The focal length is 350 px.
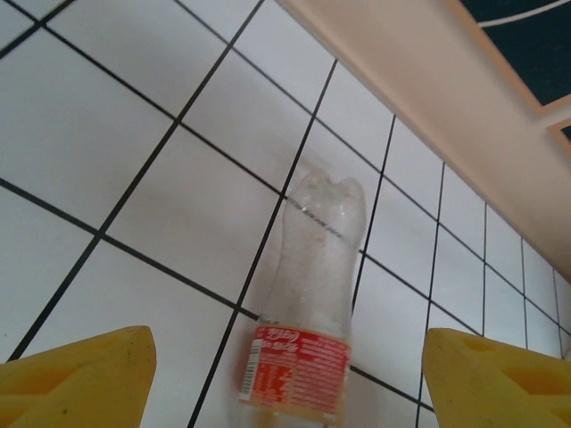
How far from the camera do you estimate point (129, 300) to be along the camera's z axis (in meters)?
0.206

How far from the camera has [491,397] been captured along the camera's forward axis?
6.5 centimetres

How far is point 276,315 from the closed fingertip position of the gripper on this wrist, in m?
0.133

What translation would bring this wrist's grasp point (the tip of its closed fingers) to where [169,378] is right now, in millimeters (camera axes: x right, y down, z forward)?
(-69, 61, 112)

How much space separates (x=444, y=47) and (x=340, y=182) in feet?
0.680

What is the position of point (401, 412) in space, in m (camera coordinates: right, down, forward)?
(0.101, 0.168, 0.300)

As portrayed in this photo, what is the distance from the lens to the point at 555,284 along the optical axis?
0.560 m

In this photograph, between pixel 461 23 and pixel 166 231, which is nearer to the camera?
pixel 166 231

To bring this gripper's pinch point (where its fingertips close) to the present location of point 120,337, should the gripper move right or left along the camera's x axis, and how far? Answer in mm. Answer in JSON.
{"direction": "left", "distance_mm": 40}

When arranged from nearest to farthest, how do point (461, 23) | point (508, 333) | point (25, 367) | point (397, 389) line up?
point (25, 367) → point (397, 389) → point (461, 23) → point (508, 333)

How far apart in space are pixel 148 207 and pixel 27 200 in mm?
64

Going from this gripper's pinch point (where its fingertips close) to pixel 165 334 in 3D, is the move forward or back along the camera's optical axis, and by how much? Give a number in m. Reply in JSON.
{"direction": "forward", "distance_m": 0.118}

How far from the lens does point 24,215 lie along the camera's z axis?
188 millimetres

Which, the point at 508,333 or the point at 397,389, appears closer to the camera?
the point at 397,389

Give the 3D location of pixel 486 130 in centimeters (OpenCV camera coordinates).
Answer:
(26.4, -11.1, 45.5)

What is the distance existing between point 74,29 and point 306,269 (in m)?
0.229

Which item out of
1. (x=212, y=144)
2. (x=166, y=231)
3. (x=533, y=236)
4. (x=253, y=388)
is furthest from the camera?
(x=533, y=236)

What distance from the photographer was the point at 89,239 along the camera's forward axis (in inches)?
7.99

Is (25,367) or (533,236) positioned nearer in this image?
(25,367)

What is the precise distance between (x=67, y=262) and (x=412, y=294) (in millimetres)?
300

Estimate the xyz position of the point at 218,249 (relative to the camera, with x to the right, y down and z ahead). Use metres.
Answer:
(-0.046, 0.023, 0.247)

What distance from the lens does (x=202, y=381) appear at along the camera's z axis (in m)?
0.215

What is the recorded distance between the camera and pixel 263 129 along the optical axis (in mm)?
303

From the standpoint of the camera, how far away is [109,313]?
0.198 meters

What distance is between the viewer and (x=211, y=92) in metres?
0.283

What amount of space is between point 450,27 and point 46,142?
0.389 m

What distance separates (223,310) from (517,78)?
1.326 feet
